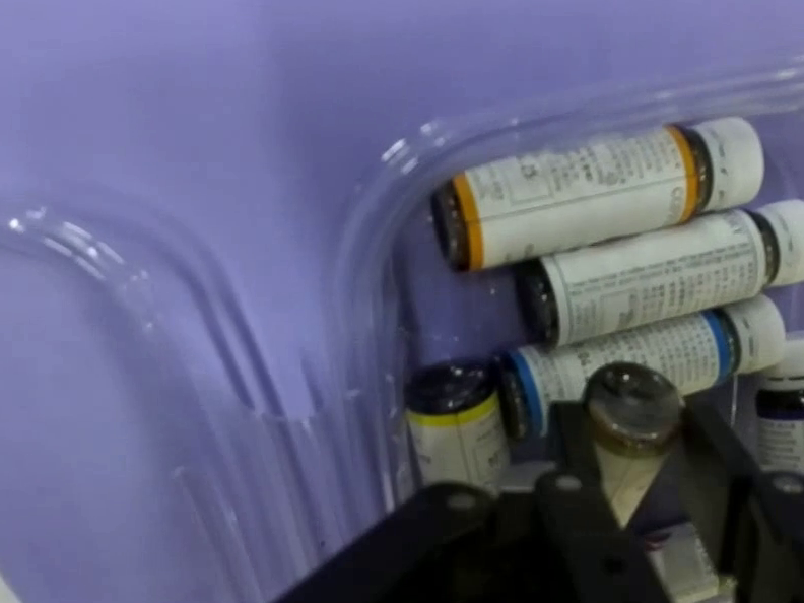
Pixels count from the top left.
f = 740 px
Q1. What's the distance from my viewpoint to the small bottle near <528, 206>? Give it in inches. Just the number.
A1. 6.6

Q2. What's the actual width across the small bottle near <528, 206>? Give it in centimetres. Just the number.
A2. 2.2

